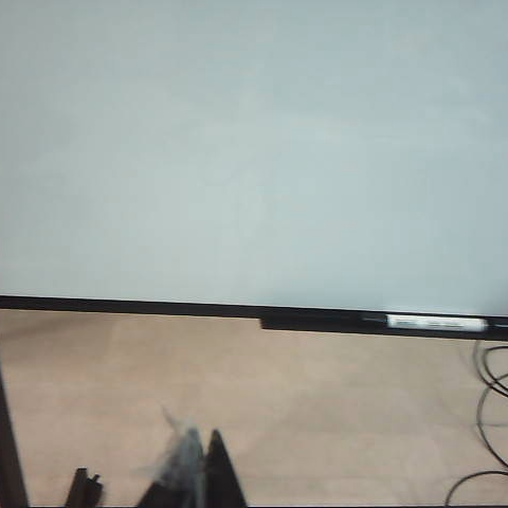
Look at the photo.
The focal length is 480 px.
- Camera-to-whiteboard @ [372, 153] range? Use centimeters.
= 45.5
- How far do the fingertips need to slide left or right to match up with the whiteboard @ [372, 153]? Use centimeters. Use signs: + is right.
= 12.3
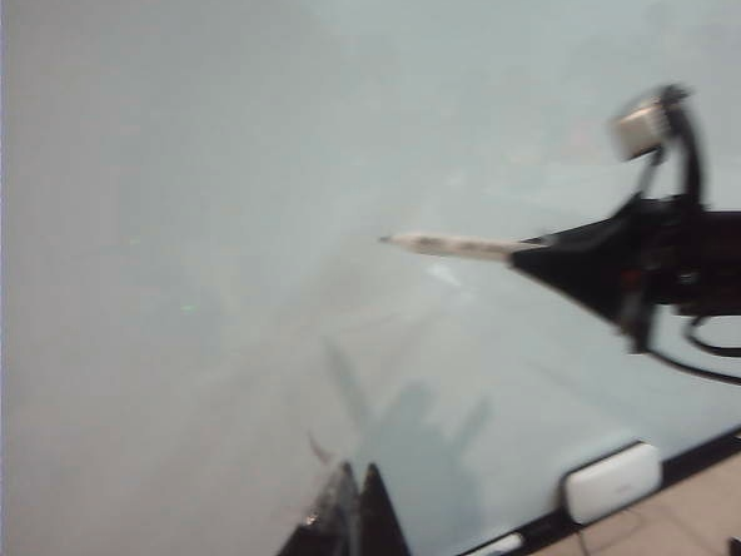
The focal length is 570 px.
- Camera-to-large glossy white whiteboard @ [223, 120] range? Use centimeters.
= 46.4
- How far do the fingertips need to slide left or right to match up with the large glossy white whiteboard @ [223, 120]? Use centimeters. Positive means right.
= -14.7
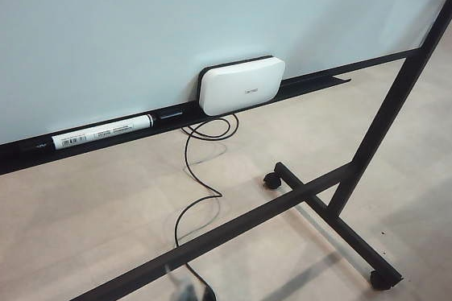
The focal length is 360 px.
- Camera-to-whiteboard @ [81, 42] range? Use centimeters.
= 34.0
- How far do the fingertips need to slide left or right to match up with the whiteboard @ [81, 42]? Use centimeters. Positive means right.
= -13.3
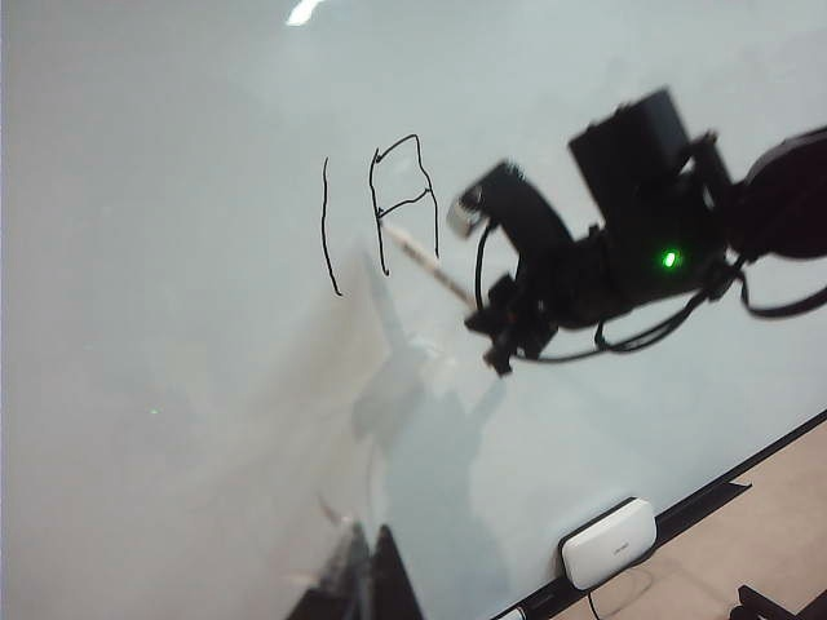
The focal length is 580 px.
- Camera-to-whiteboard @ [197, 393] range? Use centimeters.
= 48.9
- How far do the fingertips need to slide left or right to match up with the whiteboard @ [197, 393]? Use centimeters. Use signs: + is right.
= -18.3
